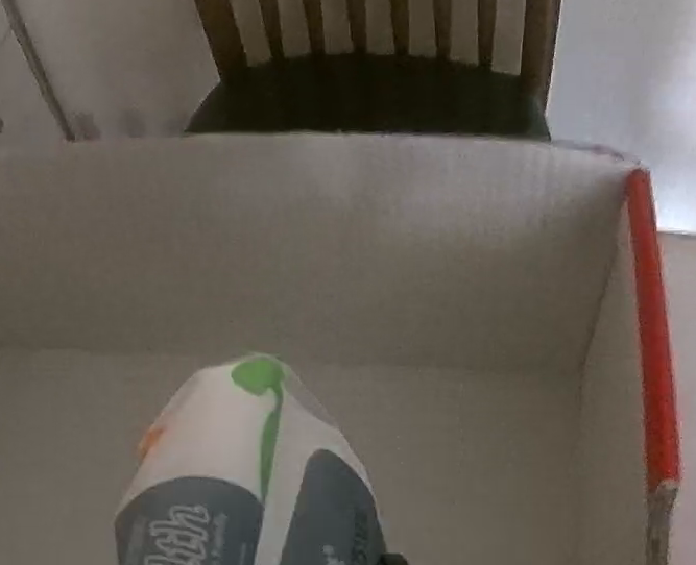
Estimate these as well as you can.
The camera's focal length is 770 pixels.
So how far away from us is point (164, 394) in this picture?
0.294 metres
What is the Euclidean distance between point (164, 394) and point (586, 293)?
0.162 metres
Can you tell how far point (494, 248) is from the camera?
0.234 metres
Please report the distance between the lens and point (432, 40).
0.943 metres
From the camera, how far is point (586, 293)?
0.242 metres
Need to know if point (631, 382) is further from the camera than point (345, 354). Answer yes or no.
no
